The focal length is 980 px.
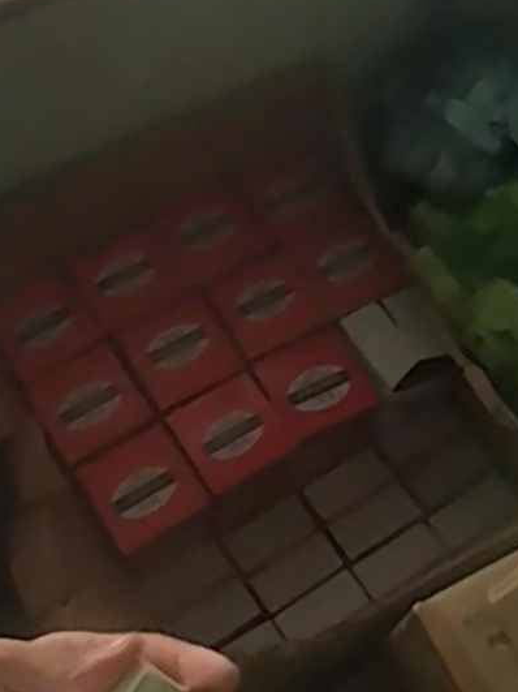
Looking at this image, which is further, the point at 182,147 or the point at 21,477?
the point at 182,147

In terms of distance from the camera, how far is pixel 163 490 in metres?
1.140

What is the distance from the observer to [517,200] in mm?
1219

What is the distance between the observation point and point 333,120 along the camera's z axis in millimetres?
1222

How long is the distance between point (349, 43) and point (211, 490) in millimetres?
544

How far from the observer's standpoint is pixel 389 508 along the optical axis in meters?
1.293

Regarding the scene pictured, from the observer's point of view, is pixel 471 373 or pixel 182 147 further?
pixel 182 147

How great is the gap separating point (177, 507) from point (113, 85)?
0.481 m

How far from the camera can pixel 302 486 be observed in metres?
1.301

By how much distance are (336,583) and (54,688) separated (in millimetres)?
967

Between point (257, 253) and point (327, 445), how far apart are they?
27.0 cm

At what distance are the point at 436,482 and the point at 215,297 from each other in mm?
379

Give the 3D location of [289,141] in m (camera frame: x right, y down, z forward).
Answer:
(0.037, -0.251, 1.228)

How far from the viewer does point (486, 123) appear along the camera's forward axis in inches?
47.01

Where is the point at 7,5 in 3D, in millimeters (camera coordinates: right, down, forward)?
(-241, -323, 951)

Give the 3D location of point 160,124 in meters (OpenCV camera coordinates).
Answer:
(-0.116, -0.260, 1.171)

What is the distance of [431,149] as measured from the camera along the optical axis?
1.225 metres

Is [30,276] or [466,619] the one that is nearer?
[466,619]

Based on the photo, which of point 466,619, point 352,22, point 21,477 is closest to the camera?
point 466,619

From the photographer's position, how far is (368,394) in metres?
1.200

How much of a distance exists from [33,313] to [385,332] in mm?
439

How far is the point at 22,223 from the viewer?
1158 millimetres

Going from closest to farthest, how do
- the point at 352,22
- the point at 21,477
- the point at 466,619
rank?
the point at 466,619 < the point at 21,477 < the point at 352,22
